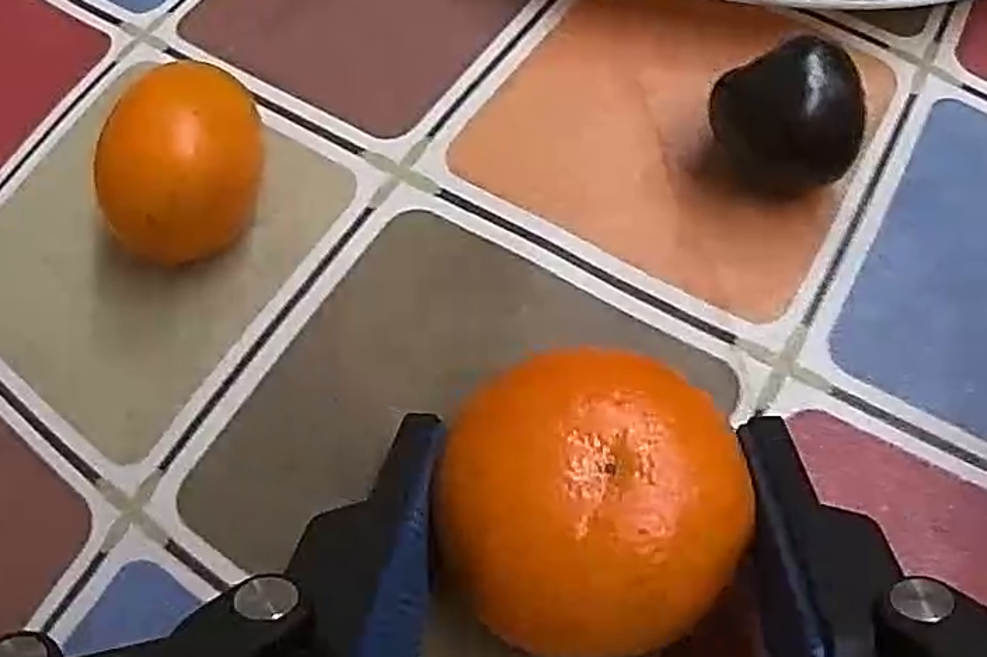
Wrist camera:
the large round orange @ <589, 505>, width
a. 4 cm
b. 7 cm
c. 15 cm
d. 2 cm
Answer:
a
